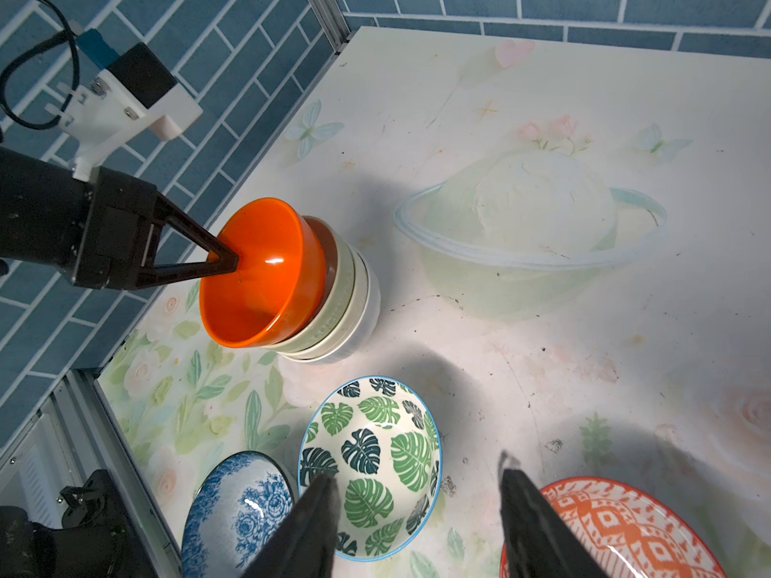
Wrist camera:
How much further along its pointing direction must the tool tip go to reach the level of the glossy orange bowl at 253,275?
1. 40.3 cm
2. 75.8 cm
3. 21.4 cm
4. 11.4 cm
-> 3
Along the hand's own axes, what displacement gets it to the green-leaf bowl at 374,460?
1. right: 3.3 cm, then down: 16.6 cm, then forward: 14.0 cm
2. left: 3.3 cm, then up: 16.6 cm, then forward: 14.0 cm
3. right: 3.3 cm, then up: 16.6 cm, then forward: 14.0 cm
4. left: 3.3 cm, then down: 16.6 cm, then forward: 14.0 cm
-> 4
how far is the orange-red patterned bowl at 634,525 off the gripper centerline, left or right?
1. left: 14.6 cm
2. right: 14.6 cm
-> 2
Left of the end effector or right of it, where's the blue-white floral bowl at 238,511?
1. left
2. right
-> 1
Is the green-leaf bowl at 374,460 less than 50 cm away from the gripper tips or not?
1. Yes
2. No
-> 1
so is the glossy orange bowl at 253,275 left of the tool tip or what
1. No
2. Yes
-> 2
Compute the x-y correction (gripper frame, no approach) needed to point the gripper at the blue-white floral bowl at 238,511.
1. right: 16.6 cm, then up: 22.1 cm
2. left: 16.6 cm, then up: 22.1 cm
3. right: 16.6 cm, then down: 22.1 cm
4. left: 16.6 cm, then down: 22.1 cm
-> 4
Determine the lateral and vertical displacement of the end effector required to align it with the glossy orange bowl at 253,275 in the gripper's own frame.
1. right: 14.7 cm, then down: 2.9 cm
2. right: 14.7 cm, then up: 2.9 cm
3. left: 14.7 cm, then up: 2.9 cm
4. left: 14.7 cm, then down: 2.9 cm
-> 4
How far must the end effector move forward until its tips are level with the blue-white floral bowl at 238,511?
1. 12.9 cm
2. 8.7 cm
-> 1
